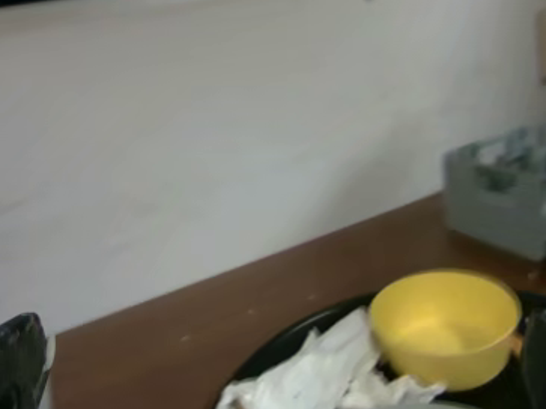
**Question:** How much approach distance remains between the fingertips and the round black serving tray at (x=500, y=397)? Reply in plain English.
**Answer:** 7.3 inches ahead.

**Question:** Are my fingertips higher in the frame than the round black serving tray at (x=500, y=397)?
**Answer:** Yes.

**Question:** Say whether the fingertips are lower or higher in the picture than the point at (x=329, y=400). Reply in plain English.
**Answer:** The fingertips are higher in the picture.

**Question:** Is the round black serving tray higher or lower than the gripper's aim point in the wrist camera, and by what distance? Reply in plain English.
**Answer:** 9.8 inches down in the tool frame.

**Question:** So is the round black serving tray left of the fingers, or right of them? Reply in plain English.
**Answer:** I'm going with right.

